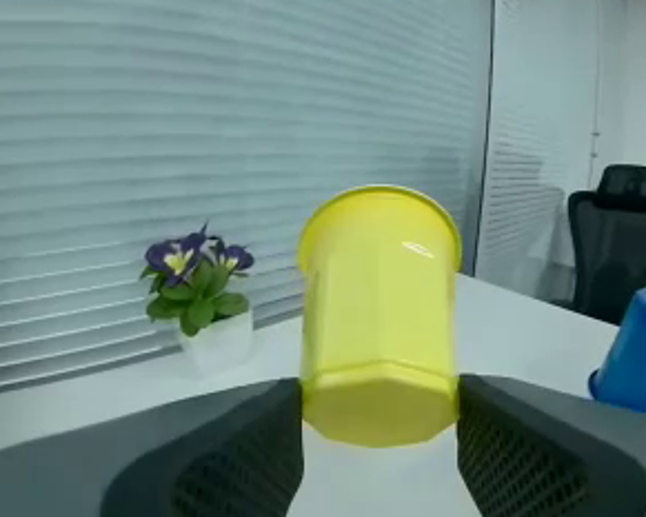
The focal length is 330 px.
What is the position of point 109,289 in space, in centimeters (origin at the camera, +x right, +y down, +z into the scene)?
(-23.3, 3.8, 35.0)

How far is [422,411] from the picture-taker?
3.77 inches

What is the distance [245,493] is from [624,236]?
1362 millimetres

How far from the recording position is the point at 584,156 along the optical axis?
1125mm

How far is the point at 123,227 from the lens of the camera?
1.120 ft

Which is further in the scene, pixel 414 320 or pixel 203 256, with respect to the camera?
pixel 203 256

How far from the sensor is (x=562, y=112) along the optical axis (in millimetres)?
885

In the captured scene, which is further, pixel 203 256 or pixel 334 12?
pixel 334 12

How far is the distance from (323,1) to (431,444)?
0.528 m

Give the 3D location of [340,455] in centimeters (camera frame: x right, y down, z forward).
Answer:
(1.0, 16.0, 25.6)

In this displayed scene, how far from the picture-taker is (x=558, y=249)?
1136 millimetres

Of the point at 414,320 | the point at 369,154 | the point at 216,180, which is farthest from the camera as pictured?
the point at 369,154

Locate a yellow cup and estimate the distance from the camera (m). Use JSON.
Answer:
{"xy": [380, 313], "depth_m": 0.100}

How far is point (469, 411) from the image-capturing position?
89mm

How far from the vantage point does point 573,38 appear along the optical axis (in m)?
0.838

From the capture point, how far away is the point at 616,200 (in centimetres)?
90.3

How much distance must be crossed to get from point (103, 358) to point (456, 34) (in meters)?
0.755

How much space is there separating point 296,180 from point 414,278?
36.0 centimetres
